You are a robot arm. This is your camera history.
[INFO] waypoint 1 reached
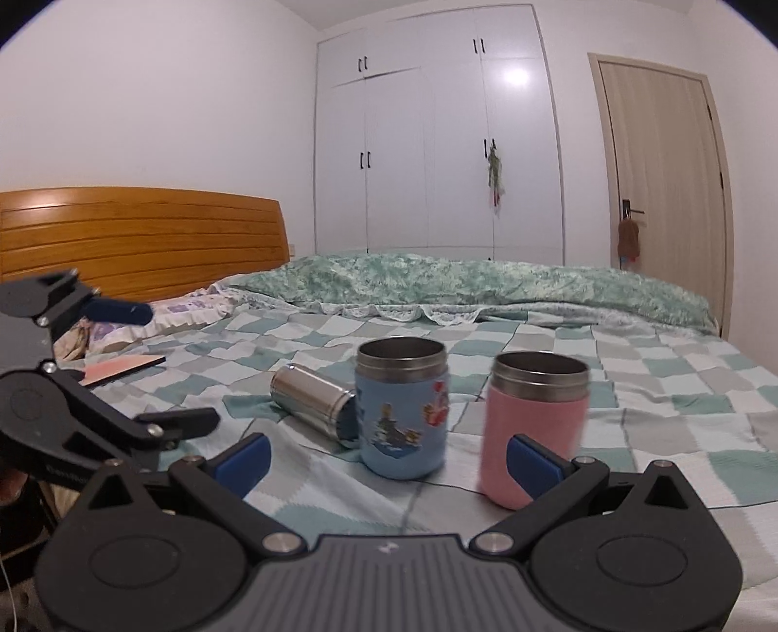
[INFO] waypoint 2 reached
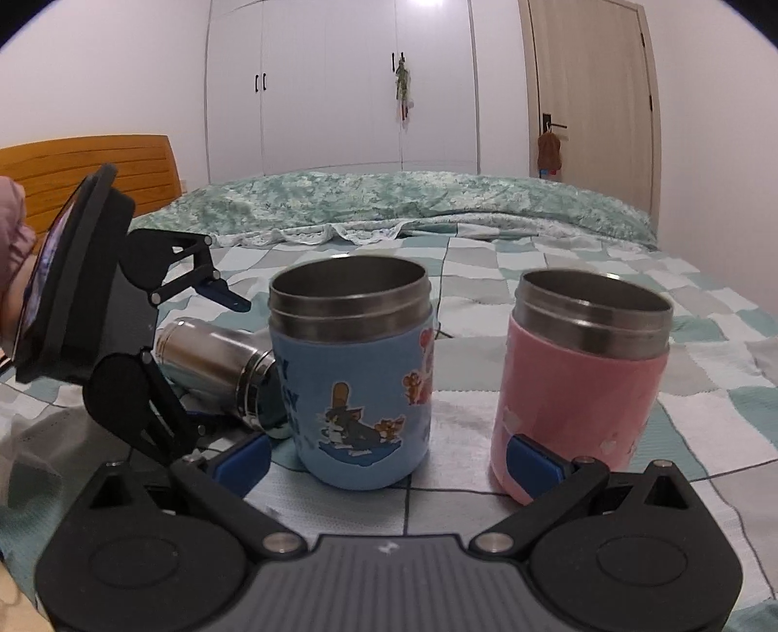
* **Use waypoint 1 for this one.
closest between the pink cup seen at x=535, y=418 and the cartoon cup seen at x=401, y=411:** The pink cup
